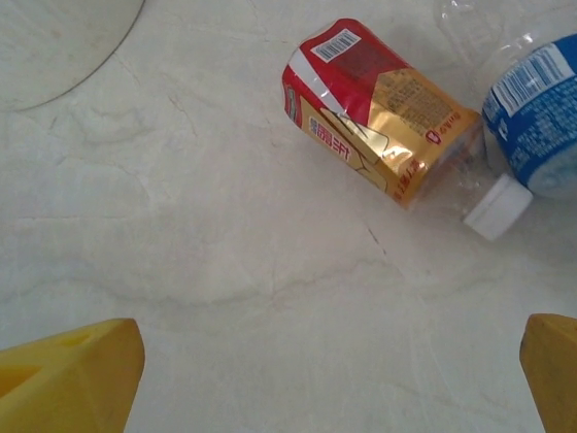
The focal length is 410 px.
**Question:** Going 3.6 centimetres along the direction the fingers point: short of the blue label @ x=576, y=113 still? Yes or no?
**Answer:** Yes.

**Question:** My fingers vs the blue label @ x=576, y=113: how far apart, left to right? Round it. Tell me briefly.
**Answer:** 10 centimetres to the right.

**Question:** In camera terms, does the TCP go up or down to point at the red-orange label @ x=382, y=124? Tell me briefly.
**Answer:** Nudge it up.

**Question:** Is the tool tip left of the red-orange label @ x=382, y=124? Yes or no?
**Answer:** Yes.

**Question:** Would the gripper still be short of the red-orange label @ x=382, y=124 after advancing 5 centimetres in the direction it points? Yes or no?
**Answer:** Yes.

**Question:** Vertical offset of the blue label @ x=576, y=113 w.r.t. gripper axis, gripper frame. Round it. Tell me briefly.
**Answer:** About 3 centimetres up.

